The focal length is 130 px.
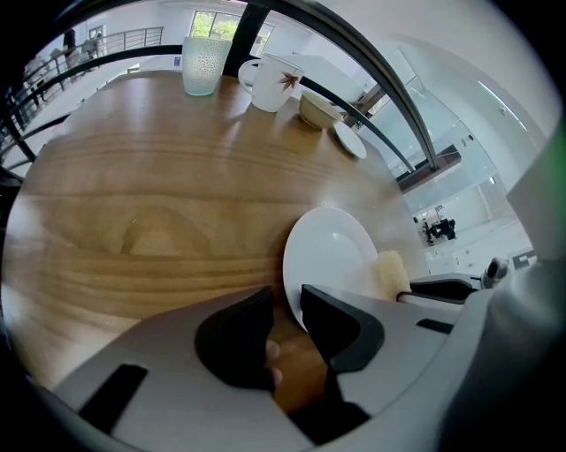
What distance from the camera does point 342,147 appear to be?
288mm

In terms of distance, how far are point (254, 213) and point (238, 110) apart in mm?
188

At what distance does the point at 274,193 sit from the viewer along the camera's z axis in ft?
0.471

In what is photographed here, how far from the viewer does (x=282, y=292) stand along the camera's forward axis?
0.109 metres

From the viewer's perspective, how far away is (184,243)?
0.290 feet

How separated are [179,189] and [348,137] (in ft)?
1.395

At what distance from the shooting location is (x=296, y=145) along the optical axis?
0.199 meters

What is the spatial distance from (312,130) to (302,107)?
0.053 m

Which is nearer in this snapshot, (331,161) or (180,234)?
(180,234)

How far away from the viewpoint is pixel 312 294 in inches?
3.37

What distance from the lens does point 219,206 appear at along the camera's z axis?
0.366 ft

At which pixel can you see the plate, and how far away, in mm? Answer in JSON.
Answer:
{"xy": [331, 257], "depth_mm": 143}

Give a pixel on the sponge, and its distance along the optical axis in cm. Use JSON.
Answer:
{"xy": [388, 271], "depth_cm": 13.7}

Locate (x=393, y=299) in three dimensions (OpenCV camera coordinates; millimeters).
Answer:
(133, 94, 125)

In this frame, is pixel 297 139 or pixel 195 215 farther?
pixel 297 139

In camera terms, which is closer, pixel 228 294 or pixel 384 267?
pixel 228 294

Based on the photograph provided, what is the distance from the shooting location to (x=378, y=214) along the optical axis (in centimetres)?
24.6

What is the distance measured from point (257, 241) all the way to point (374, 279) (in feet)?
0.518

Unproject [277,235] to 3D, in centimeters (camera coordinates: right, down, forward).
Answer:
(-0.7, 1.1, 12.7)
